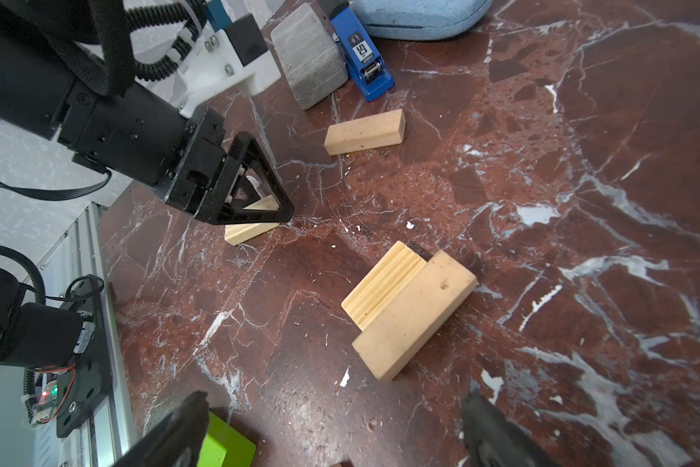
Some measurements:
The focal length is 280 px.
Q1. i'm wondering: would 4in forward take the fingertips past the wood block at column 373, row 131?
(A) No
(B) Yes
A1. A

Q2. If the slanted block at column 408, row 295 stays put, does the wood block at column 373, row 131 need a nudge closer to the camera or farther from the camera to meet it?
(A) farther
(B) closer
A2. B

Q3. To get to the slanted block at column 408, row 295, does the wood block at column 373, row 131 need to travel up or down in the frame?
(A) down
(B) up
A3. A

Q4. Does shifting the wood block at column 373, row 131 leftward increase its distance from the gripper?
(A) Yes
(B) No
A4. B

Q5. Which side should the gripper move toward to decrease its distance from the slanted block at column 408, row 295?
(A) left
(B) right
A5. B

